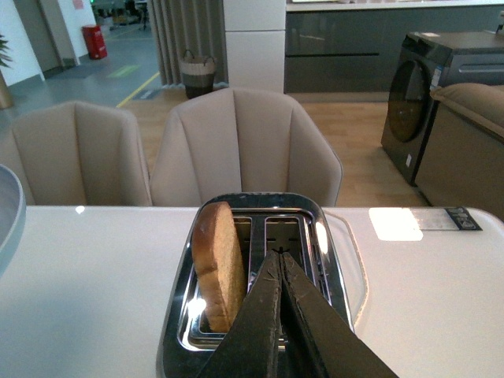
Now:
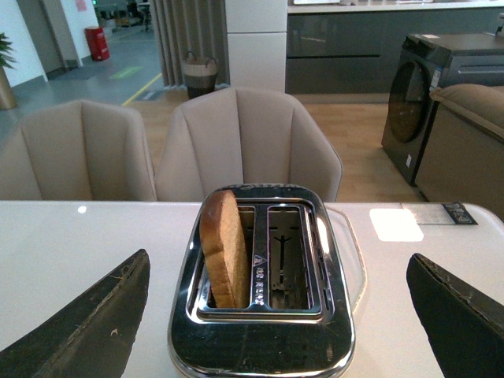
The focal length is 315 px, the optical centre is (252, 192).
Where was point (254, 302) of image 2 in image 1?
hidden
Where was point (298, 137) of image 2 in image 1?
[297, 139]
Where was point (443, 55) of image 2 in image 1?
[444, 54]
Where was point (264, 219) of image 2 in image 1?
[261, 231]
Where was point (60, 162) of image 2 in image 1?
[53, 165]
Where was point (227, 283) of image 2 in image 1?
[222, 304]
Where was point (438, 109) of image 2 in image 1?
[438, 109]
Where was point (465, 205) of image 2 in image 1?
[468, 209]
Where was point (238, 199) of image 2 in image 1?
[234, 210]
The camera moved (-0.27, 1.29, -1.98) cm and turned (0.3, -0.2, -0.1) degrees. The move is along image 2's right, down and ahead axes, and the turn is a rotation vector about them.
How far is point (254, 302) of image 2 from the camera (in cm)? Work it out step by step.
Same point in image 1: hidden, so can't triangulate
Depth: about 26.4 cm
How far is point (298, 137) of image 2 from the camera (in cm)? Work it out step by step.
Same point in image 1: (297, 139)
Lens distortion: small
With the camera's turn undone = (297, 139) rotated by (-0.3, 0.2, 0.1) degrees = (298, 141)
Parallax in y = 141 - 137 = 4 px, too small to triangulate
Depth: about 87.2 cm
